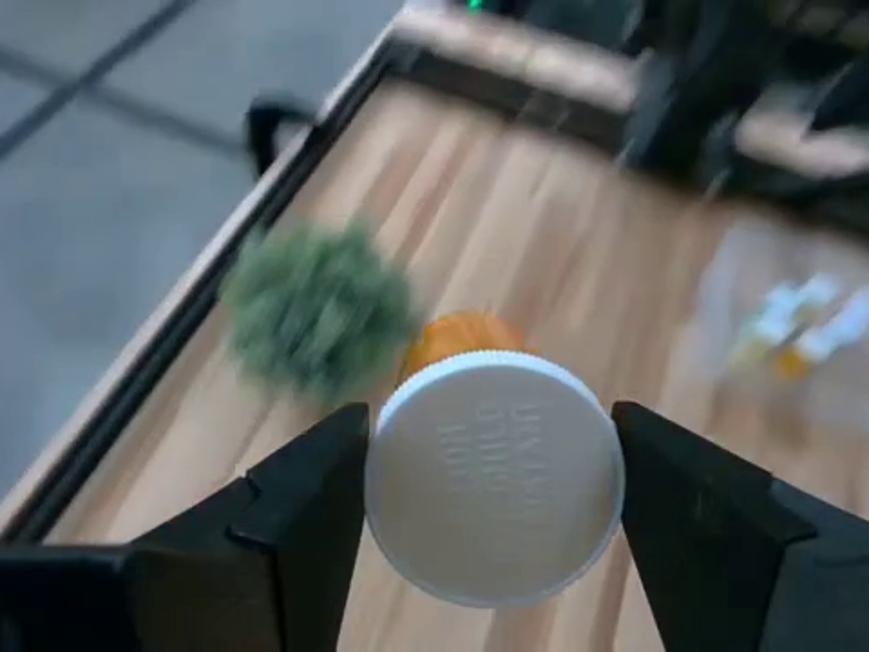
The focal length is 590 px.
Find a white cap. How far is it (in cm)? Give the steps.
Pixel: (496, 453)
Opposite edges: (495, 352), (495, 605)
Size in the image = 605 - 352 = 253 px
Physical size ≈ 4.5 cm
Depth = focal length · physical size / size in the image = 590 · 4.5 / 253 = 10.5 cm
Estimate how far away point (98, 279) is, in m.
1.500
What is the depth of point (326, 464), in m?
0.078
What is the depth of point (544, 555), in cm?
10.2
